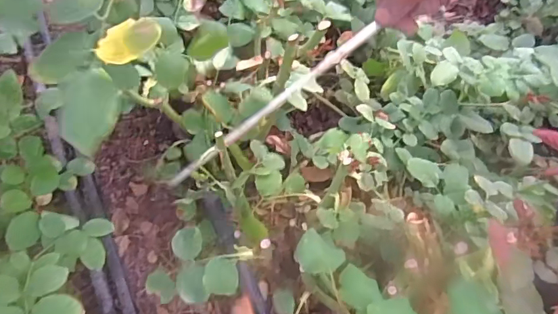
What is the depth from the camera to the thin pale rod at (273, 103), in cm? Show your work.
Edges: (168, 185), (378, 24)
Real span parallel to the image plane ~ 27.8 cm
Span in pixels = sqrt((378 - 168)**2 + (185 - 24)**2) = 265 px
Focal length ~ 470 px
Depth = focal length * real span / span in pixels = 470 * 27.8 / 265 = 49.3 cm
